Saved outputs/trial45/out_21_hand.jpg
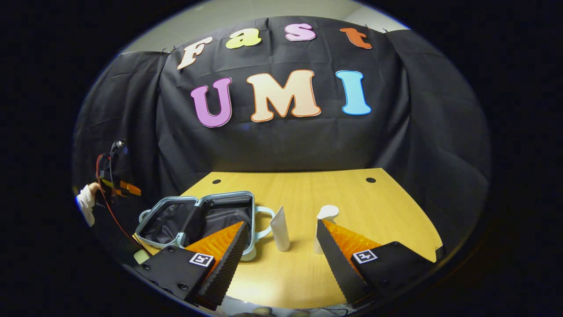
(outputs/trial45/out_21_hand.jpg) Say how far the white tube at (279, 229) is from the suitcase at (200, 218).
Roughly 0.334 metres
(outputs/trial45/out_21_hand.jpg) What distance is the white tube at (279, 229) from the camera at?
Roughly 0.288 metres
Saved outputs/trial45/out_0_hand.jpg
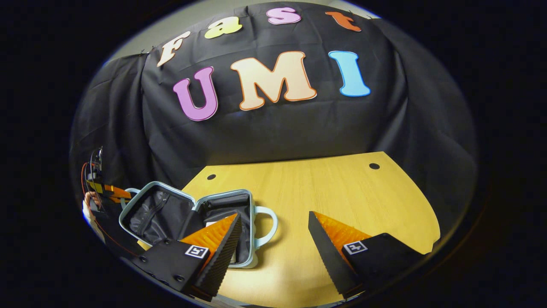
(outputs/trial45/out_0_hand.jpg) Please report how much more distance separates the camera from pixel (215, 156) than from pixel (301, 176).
Roughly 0.167 metres
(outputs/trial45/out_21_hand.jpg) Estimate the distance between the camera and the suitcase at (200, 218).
Roughly 0.425 metres
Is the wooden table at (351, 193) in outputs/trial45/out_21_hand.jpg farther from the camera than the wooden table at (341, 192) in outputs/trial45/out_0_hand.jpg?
Yes
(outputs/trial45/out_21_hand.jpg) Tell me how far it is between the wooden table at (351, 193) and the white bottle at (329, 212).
Roughly 0.391 metres
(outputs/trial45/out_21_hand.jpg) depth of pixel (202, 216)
Roughly 0.441 metres
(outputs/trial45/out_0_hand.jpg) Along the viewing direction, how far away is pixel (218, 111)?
Roughly 0.629 metres
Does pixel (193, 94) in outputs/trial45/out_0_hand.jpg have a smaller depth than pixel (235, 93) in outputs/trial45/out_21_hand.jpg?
Yes
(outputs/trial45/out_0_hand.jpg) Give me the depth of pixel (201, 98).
Roughly 0.582 metres
